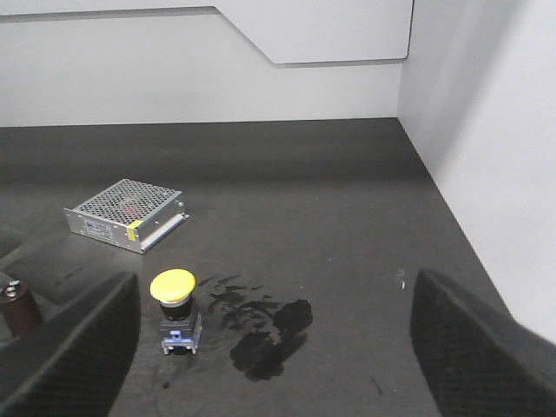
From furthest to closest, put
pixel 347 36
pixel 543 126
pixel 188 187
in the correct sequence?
1. pixel 347 36
2. pixel 188 187
3. pixel 543 126

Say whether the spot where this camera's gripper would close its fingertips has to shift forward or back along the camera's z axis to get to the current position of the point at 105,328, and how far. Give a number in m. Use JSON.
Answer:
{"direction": "back", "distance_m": 0.024}

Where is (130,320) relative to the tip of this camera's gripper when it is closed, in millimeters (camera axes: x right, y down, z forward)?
(-37, 2, -10)

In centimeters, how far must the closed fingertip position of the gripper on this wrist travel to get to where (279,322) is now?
32.9

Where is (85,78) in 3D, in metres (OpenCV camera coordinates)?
(-0.408, -0.249, 0.921)

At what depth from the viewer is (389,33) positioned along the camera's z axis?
2.674ft

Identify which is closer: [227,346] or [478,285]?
[227,346]

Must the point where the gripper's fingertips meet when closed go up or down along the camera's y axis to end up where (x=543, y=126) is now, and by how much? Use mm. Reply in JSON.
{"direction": "up", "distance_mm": 89}

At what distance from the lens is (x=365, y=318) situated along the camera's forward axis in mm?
434

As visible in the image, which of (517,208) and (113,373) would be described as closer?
(113,373)

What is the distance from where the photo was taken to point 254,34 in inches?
32.56

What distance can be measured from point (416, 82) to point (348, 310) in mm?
492

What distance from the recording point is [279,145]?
2.708 feet

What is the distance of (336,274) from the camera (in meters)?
0.49

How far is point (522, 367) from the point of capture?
73 mm

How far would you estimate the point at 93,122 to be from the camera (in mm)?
974

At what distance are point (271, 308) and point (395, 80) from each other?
0.62 metres

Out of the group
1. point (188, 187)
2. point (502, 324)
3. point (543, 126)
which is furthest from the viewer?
point (188, 187)

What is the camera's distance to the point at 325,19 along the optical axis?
807 mm

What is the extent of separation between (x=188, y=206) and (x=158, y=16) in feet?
1.41

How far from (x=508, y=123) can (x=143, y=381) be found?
42.5 cm

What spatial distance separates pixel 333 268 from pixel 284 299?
0.242ft

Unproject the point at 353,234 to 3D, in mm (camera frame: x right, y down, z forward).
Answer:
(99, 51, 560)

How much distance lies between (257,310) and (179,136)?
531 millimetres

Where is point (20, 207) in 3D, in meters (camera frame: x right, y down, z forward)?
(-0.393, 0.018, 0.662)

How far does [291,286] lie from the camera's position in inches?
18.89

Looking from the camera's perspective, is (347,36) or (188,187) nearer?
(188,187)
